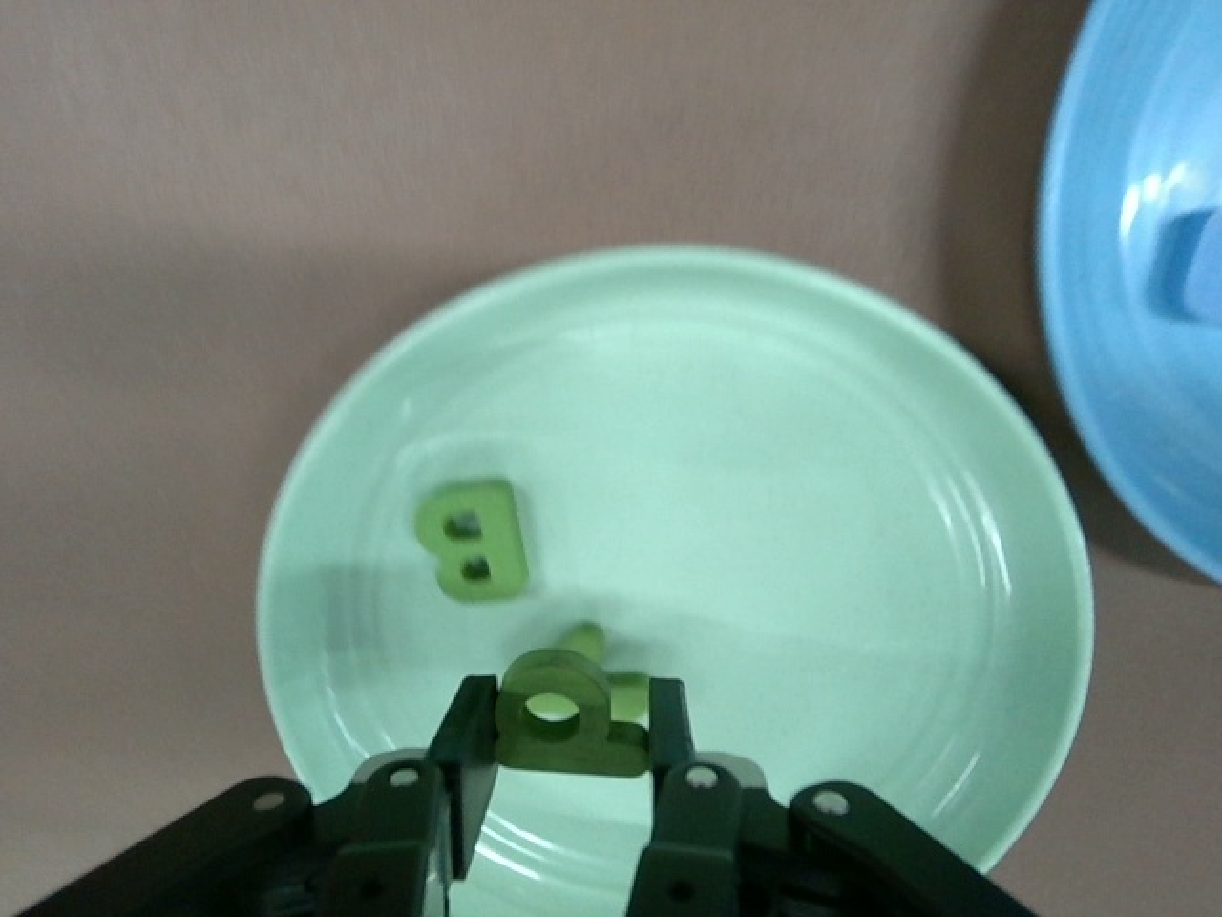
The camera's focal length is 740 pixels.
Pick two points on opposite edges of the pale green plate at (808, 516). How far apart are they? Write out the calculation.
True size ≈ 18.3 cm
Opposite edges: (281, 496), (1090, 585)
Size in pixels = sqrt((1090 - 281)^2 + (585 - 496)^2) = 814 px
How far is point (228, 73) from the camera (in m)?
0.17
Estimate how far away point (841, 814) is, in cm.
10.6
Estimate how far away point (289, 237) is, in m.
0.18
